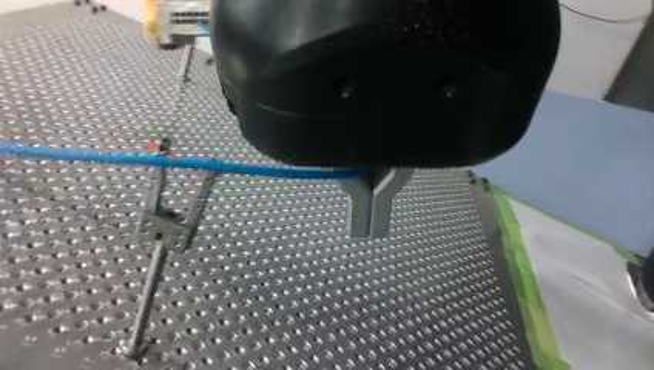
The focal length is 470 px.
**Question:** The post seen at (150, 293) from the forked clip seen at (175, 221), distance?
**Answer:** 2.6 inches.

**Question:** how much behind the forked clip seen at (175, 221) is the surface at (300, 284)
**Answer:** 7.4 inches.

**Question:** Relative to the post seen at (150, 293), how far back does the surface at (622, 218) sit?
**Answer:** 29.1 inches.

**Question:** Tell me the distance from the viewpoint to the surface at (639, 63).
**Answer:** 53.9 inches.

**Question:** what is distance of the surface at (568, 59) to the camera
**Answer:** 53.4 inches.

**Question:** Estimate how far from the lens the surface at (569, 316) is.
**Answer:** 25.2 inches.

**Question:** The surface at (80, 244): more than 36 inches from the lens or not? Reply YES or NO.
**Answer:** NO.

